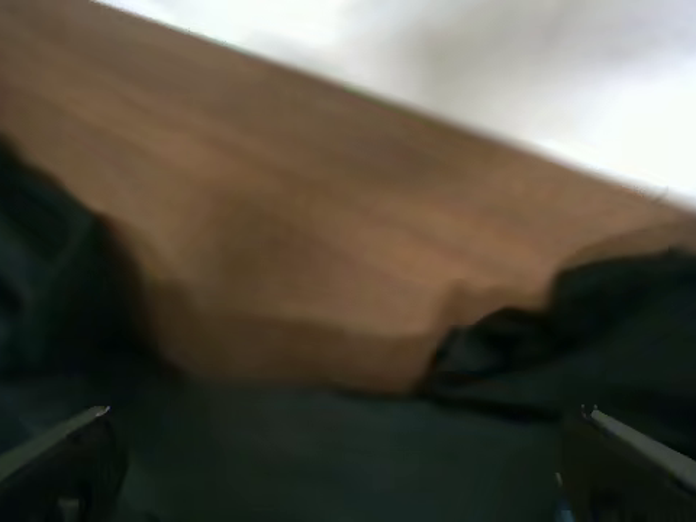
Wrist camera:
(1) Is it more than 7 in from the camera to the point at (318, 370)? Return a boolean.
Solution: True
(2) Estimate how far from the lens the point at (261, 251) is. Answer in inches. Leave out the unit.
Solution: 16.6
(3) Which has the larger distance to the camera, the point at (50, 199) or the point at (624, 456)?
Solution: point at (50, 199)
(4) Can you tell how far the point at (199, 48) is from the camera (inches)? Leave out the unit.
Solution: 21.1
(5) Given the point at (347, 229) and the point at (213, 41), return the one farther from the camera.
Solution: point at (213, 41)
